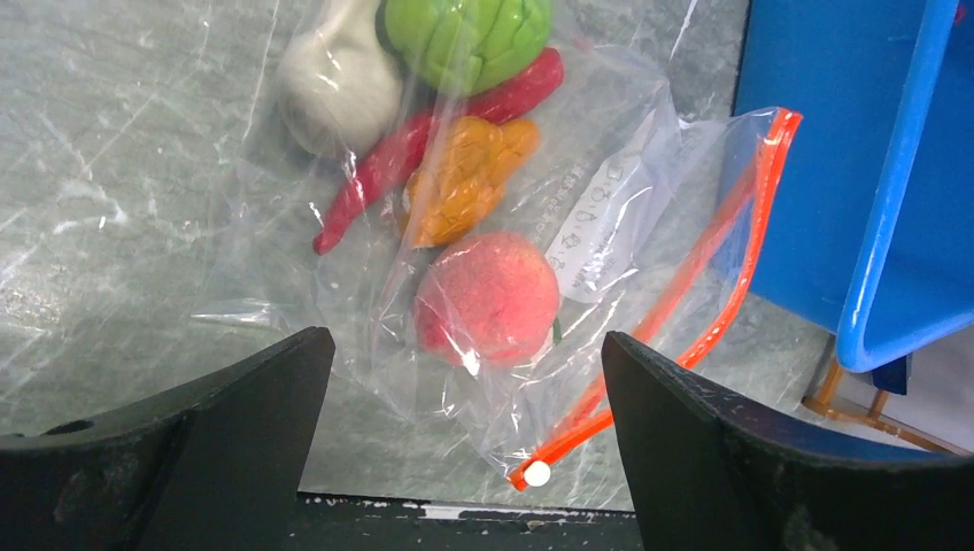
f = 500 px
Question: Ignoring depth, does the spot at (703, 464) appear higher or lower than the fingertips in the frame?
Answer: The spot at (703, 464) is lower in the frame.

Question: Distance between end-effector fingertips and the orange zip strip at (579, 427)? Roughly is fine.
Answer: Around 16 centimeters to the orange zip strip at (579, 427).

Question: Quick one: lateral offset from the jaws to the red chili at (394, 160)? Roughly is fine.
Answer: Approximately 4 centimeters left.

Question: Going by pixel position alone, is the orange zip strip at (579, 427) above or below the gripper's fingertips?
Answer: In the frame, the orange zip strip at (579, 427) is below the gripper's fingertips.

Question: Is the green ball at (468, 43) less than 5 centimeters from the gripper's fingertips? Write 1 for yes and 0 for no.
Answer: 0

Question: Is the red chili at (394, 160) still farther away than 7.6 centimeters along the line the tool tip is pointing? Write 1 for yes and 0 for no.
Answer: 1

